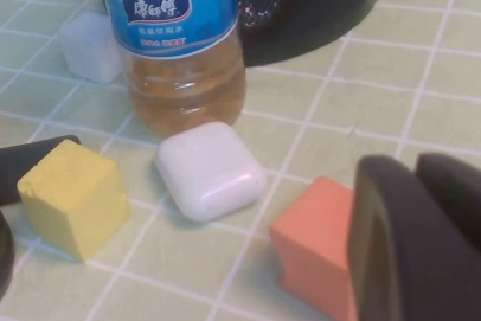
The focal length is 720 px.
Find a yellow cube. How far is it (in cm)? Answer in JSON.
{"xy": [72, 194], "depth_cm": 36.8}
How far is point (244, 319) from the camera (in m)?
0.341
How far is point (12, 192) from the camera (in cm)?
41.1
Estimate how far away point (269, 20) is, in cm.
50.3
